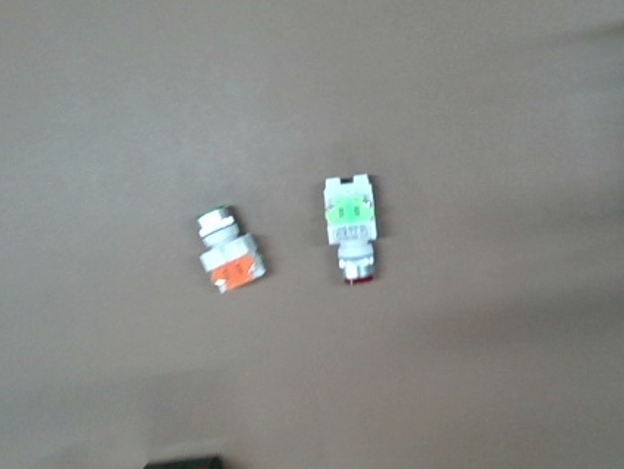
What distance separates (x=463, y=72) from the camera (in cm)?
44.2

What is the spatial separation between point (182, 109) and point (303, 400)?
10.16 inches

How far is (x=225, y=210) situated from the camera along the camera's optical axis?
46.1cm

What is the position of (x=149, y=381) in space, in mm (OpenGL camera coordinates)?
(-140, -128, -500)

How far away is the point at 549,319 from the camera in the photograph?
17.76 inches

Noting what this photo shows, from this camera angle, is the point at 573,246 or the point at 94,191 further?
the point at 94,191

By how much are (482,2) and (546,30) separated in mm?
54

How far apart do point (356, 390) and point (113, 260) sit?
0.230 m

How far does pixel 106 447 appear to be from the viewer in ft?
1.680

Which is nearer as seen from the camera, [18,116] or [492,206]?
[492,206]

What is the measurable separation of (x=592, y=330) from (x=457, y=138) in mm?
194

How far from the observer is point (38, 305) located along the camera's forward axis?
505 mm

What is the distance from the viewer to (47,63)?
482mm

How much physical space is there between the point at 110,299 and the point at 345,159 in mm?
230

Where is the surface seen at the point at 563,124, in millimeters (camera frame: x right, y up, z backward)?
(197, 87, -436)

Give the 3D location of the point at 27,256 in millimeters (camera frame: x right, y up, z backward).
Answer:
(-236, -20, -501)

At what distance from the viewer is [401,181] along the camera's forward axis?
456mm

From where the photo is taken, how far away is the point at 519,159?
44.3 cm

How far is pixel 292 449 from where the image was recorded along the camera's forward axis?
491 mm

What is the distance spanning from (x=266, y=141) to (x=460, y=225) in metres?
0.169

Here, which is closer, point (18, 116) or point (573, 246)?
point (573, 246)
